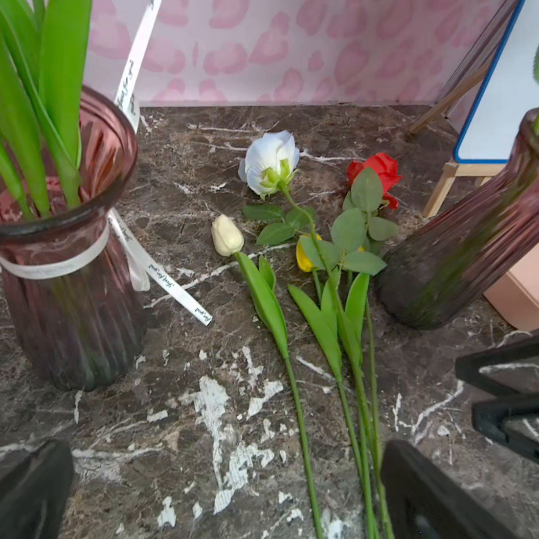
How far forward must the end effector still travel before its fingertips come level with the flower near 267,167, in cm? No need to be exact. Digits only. 36
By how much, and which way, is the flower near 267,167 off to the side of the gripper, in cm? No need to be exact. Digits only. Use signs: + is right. +5
